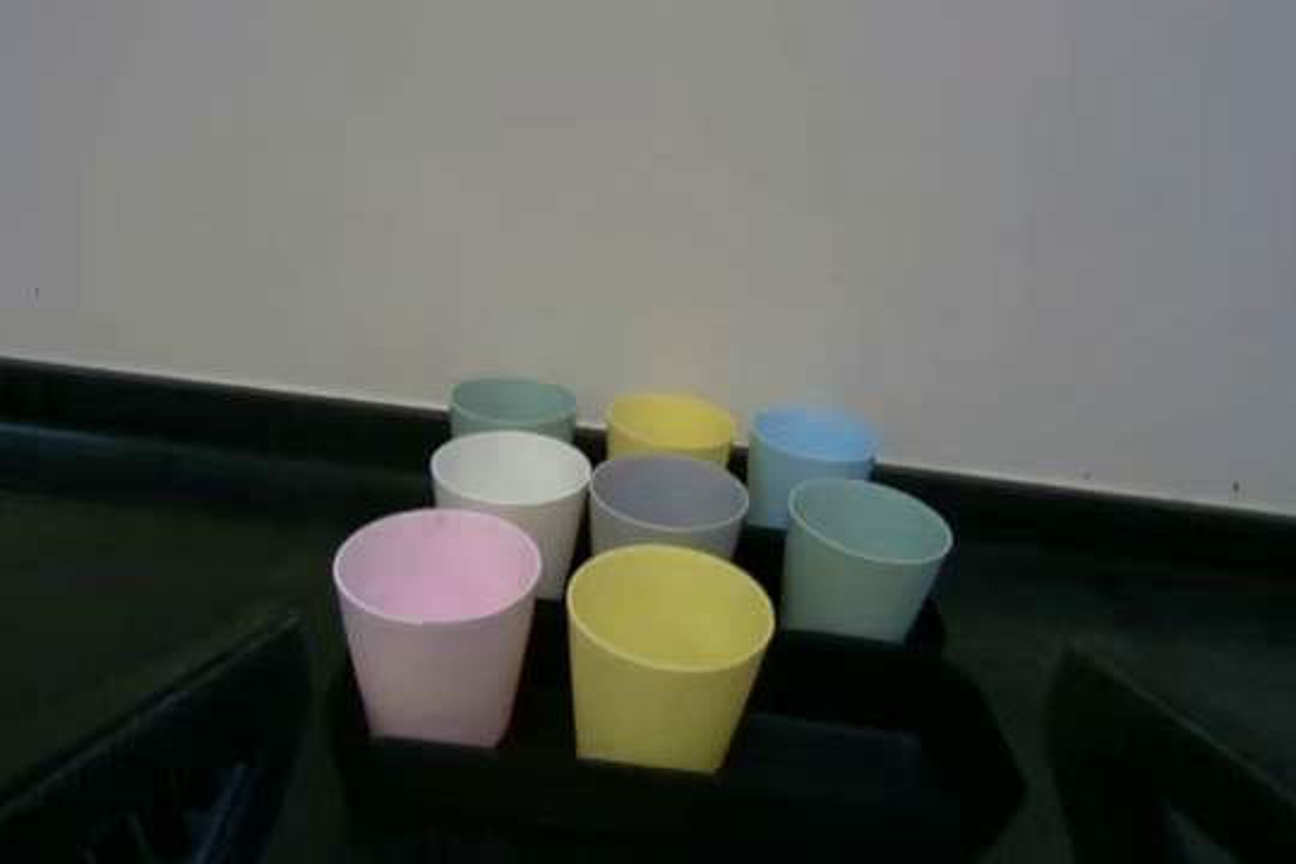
A gripper closing on the yellow cup located at (670,615) needs an opening of about 64 millimeters.
A gripper closing on the pale pink cup located at (438,567) needs an opening of about 65 millimeters.
The distance from the camera to the yellow cup located at (670,615) is 319 millimeters.
The camera's distance to the pale pink cup located at (438,567) comes out to 323 millimeters.
